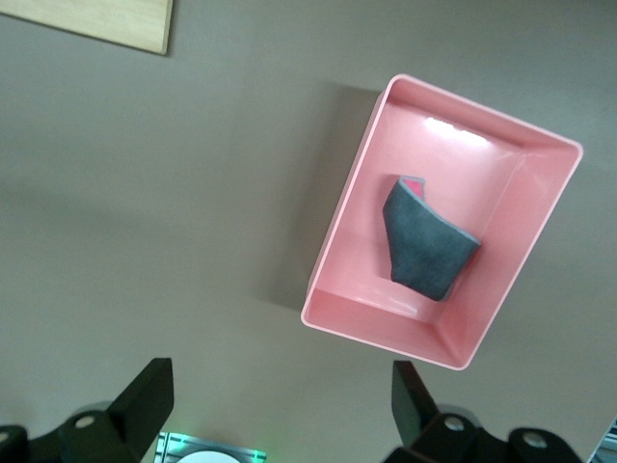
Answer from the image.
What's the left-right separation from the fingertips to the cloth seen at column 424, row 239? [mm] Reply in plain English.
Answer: About 178 millimeters to the right.
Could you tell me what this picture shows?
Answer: It shows a grey surface seen from above with a pink rectangular bin holding a blue-grey cloth, black gripper parts at the bottom, and a pale wooden-looking piece in the top left corner.
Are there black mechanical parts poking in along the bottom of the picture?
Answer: Yes, black mechanical parts reach in from the bottom edge on both the left and right.
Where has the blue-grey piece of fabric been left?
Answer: The blue-grey fabric is lying in the pink bin.
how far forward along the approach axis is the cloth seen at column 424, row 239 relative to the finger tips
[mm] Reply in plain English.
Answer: 376 millimeters in the pointing direction.
